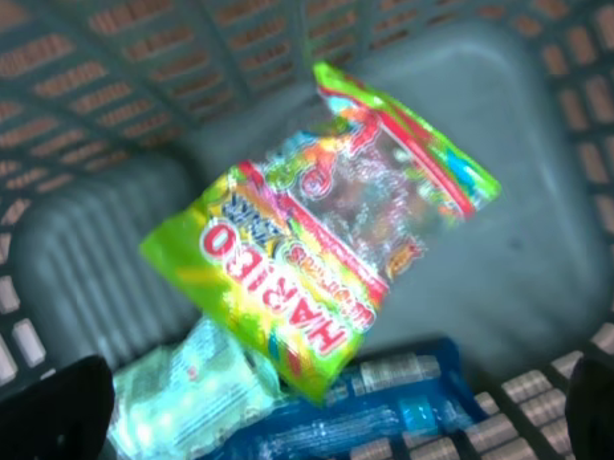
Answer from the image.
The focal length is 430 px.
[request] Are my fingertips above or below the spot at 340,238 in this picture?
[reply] below
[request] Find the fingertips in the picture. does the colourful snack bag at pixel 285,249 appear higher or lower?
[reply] higher
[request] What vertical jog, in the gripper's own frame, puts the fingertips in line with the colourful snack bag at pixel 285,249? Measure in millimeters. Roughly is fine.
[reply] 51 down
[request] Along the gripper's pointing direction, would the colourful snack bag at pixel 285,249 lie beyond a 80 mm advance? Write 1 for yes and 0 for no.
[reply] 1
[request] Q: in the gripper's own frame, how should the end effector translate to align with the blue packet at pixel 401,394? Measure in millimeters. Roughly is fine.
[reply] 42 right, 132 down
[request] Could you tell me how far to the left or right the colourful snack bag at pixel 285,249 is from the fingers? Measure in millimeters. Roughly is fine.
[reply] 27 left
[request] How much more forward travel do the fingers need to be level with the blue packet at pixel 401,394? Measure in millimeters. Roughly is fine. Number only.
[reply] 119
